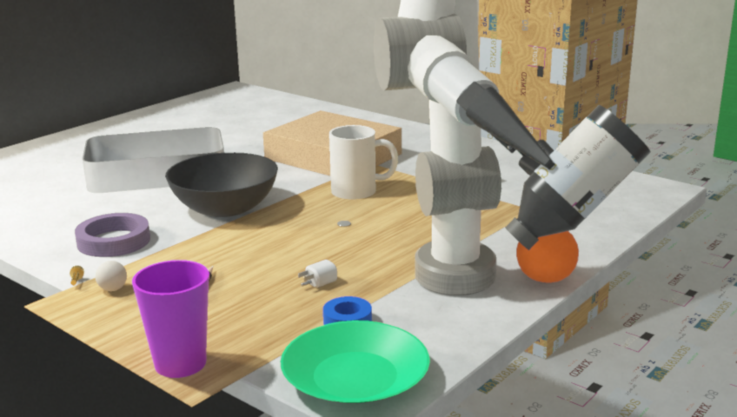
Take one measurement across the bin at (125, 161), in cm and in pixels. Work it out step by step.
Actual size ≈ 18.4 cm
Edges: (83, 165), (197, 156)
Size in pixels = √((197 − 83)² + (165 − 156)²) = 114 px
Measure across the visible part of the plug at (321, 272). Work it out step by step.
Actual size ≈ 4.3 cm
Edges: (304, 279), (335, 268)
Size in pixels = √((335 − 304)² + (279 − 268)²) = 33 px
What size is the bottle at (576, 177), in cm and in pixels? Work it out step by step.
Actual size ≈ 13.6 cm
Edges: (516, 239), (627, 126)
Size in pixels = √((627 − 516)² + (239 − 126)²) = 158 px
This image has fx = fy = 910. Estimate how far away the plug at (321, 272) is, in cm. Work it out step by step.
Depth = focal length × actual size ÷ size in pixels = 910 × 4.3 ÷ 33 = 118.6 cm
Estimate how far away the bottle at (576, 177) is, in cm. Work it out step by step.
Depth = focal length × actual size ÷ size in pixels = 910 × 13.6 ÷ 158 = 78.3 cm
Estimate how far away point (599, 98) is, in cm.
259.4
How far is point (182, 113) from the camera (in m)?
1.91
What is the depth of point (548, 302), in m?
1.14
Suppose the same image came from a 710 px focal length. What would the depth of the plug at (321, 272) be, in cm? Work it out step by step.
Depth = focal length × actual size ÷ size in pixels = 710 × 4.3 ÷ 33 = 92.5 cm
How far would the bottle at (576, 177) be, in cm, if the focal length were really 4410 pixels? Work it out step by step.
Depth = focal length × actual size ÷ size in pixels = 4410 × 13.6 ÷ 158 = 379.6 cm
